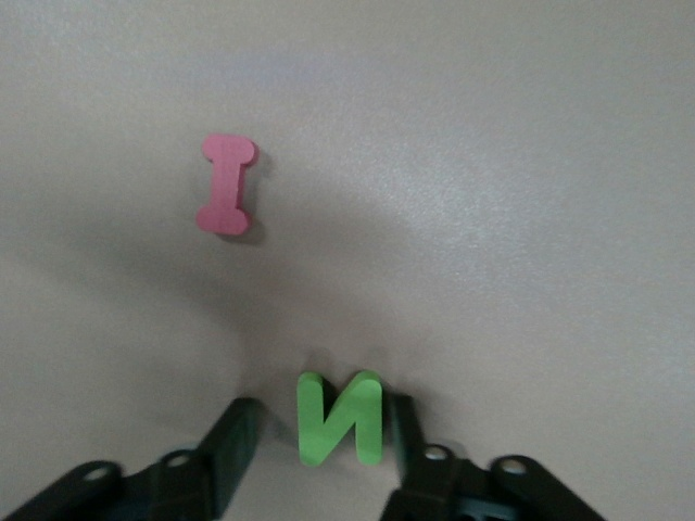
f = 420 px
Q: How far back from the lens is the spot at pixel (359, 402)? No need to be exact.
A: 14 cm
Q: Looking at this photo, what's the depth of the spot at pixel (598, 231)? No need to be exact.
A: 15 cm
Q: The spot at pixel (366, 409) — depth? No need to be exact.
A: 14 cm
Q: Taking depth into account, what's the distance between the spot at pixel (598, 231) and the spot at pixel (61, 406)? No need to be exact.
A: 20 cm
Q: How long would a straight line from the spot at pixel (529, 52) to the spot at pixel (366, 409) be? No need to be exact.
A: 13 cm
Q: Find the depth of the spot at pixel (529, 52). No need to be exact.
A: 14 cm
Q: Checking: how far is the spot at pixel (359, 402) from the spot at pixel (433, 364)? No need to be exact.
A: 3 cm
